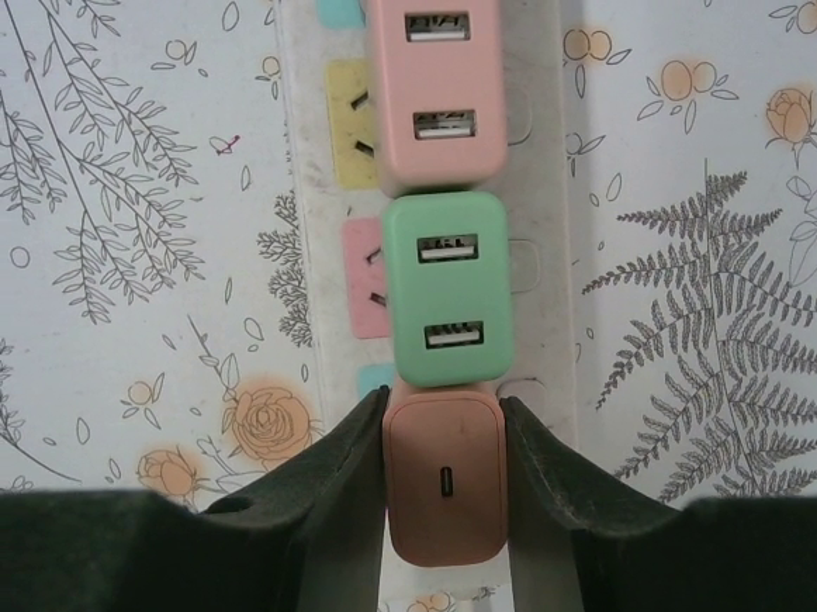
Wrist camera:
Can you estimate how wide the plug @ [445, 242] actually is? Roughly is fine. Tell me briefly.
25 mm or so.
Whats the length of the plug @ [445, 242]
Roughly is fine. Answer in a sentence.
It's about 40 mm long.
